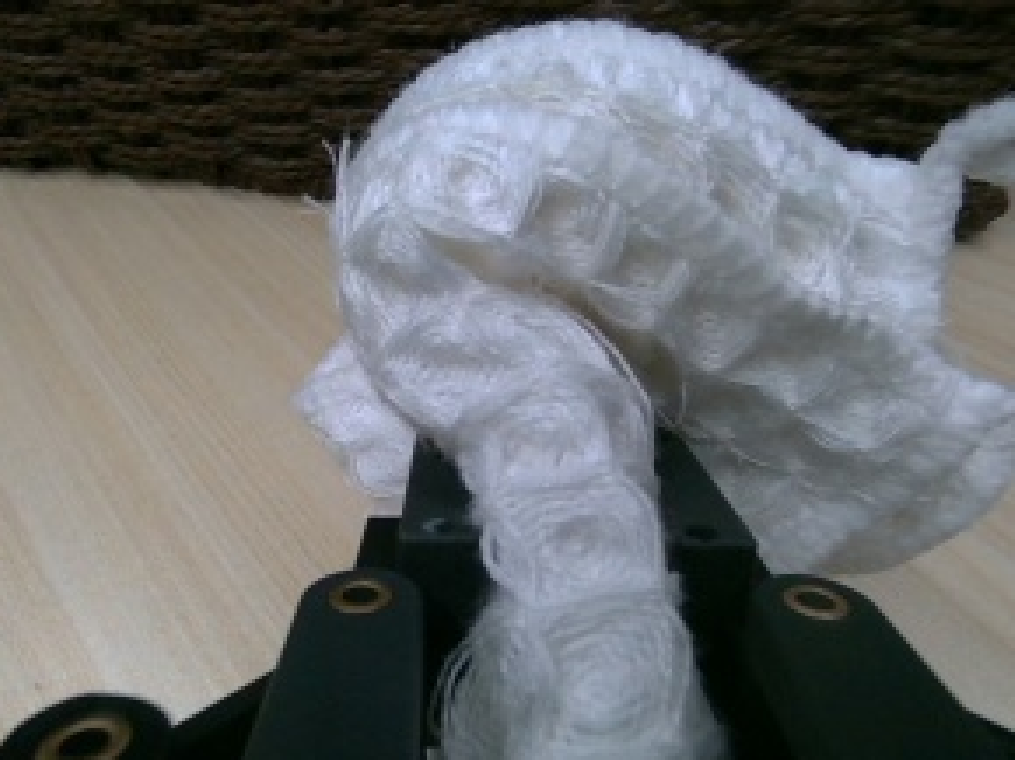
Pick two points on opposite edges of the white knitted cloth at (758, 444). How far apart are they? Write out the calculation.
Physical span ≈ 9.1 cm
Edge pixels: (301, 410), (1013, 464)
Apparent span = √((1013 − 301)² + (464 − 410)²) = 714 px
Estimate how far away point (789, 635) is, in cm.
6.5
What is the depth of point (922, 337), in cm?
8.4
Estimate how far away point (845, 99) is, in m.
0.207
